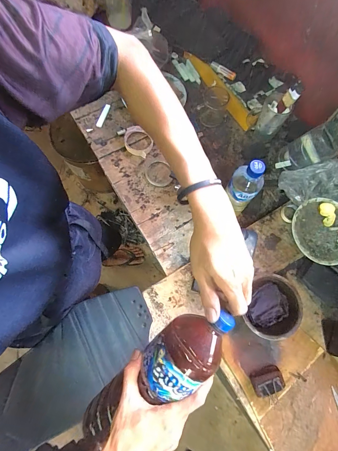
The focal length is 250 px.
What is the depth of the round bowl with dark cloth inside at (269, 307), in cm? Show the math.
Edge pixels: (273, 274), (273, 341)
Physical span ~ 15.8 cm
Apparent span = 341 - 274 = 67 px
Depth = focal length * physical span / apparent span = 250 * 15.8 / 67 = 59.0 cm
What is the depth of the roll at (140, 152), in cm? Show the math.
Edge pixels: (139, 125), (139, 157)
Physical span ~ 9.2 cm
Apparent span = 157 - 125 = 32 px
Depth = focal length * physical span / apparent span = 250 * 9.2 / 32 = 71.9 cm
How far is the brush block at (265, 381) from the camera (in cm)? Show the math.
Edge pixels: (252, 387), (282, 375)
Physical span ~ 7.1 cm
Apparent span = sqrt((282 - 252)**2 + (387 - 375)**2) = 32 px
Depth = focal length * physical span / apparent span = 250 * 7.1 / 32 = 55.5 cm
